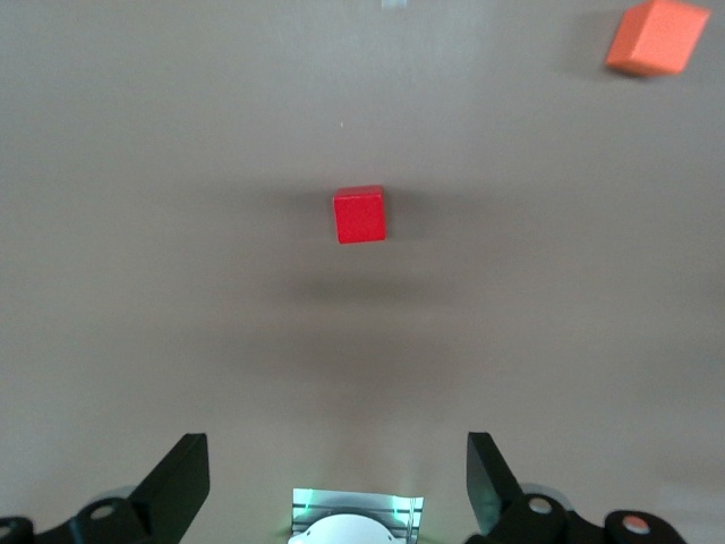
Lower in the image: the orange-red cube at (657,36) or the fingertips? the fingertips
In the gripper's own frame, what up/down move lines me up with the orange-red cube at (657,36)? up: 10.0 in
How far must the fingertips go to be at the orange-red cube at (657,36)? 17.3 in
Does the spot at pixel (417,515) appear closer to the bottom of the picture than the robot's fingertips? yes
